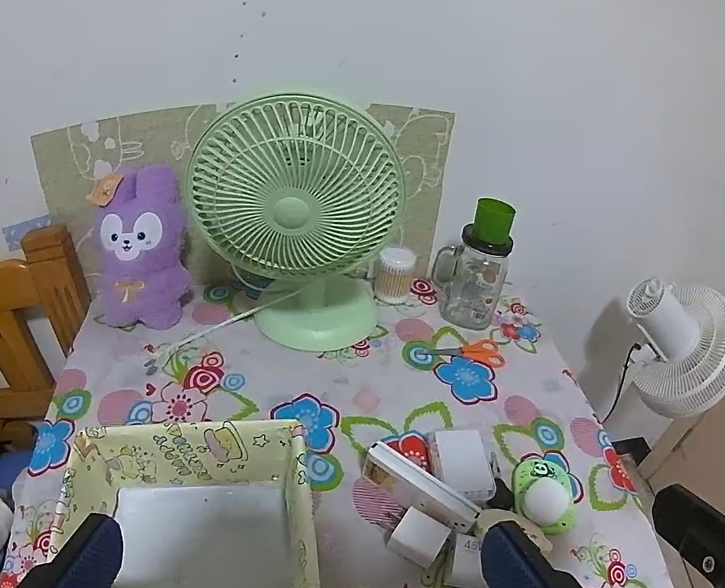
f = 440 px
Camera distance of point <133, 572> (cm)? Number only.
28.3
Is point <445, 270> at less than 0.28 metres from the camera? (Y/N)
N
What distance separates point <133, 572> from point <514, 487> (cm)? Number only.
39.0
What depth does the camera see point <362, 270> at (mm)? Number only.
714
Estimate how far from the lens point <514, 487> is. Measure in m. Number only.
0.417
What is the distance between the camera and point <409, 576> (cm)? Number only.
32.9
